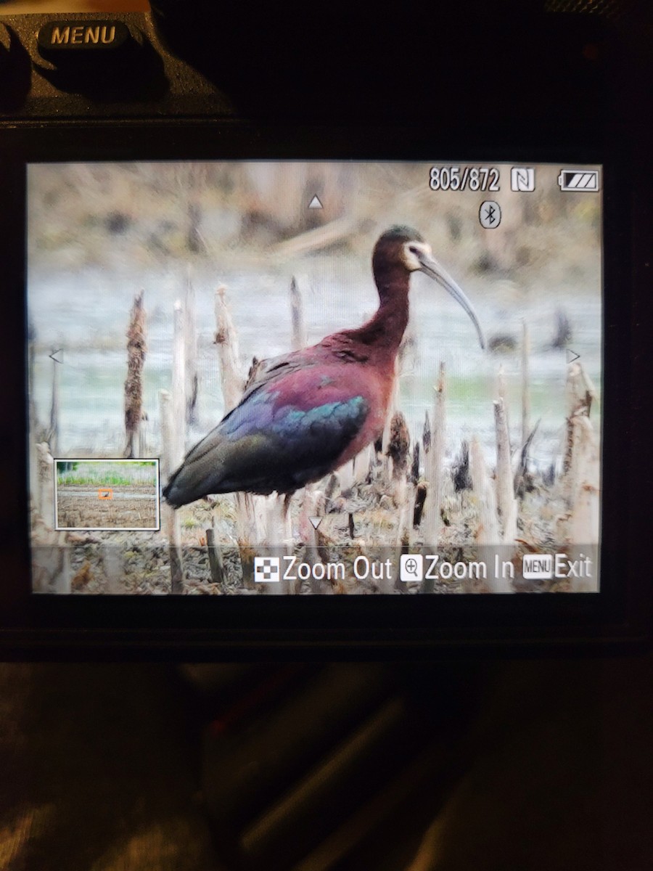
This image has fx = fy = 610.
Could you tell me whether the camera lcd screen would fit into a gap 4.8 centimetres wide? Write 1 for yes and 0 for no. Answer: 0
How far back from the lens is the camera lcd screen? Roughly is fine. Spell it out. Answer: seven centimetres
